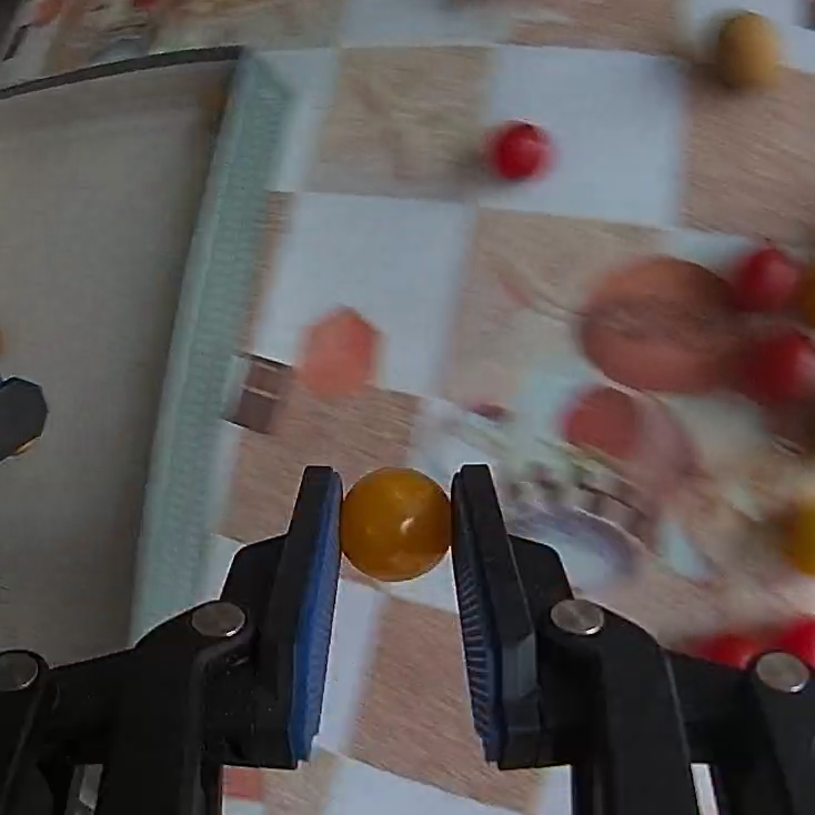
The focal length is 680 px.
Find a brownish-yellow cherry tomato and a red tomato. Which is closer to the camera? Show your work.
Brownish-yellow cherry tomato: pixel (393, 514), depth ≈ 11.5 cm
Red tomato: pixel (763, 284), depth ≈ 16.9 cm
Comparison: 11.5 < 16.9
Closer to the camera: brownish-yellow cherry tomato
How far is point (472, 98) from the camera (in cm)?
23.0
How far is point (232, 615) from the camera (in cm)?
7.6
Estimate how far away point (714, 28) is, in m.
0.185
